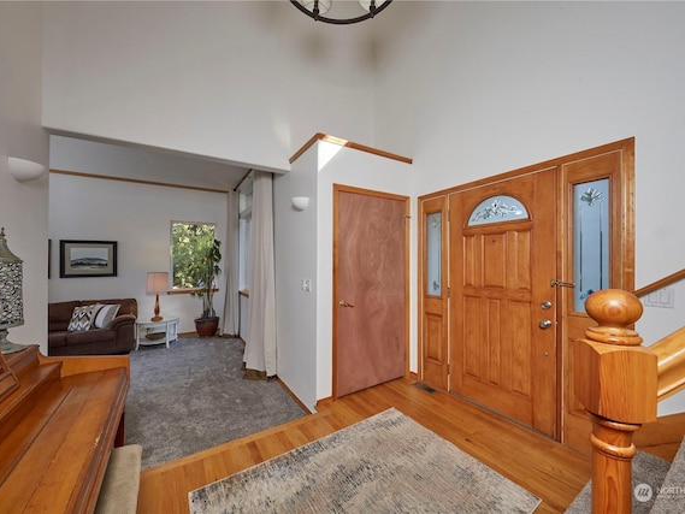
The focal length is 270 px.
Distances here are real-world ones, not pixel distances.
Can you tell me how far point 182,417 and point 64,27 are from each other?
133 inches

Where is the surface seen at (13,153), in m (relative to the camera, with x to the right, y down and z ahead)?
(-2.12, -0.67, 1.72)

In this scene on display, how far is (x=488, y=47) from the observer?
7.75ft

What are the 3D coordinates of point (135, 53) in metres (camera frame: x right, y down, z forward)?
(-1.81, -1.78, 2.35)

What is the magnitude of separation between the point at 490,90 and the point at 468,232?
1.20 m

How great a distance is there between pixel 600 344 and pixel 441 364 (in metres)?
2.35

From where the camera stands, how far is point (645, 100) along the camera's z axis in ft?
5.25

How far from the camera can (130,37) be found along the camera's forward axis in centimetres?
234

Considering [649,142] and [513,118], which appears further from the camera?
[513,118]

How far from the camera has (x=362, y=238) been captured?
270 cm

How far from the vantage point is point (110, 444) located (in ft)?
3.35

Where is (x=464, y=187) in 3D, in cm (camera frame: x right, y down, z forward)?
(110, -64, 251)

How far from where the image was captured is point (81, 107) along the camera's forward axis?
216 centimetres

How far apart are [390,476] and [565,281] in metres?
1.71

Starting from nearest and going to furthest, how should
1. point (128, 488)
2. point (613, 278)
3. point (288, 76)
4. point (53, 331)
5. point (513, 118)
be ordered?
1. point (128, 488)
2. point (613, 278)
3. point (513, 118)
4. point (288, 76)
5. point (53, 331)

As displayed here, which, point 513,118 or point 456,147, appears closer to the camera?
point 513,118

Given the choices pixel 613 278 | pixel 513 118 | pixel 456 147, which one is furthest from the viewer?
pixel 456 147

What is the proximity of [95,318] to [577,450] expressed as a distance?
5.68 metres

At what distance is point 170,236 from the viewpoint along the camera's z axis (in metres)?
5.17

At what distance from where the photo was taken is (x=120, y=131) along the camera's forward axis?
2.27 meters

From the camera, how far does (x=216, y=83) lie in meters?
2.69

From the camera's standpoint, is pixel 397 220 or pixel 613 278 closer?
pixel 613 278

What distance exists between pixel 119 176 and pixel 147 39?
10.6ft
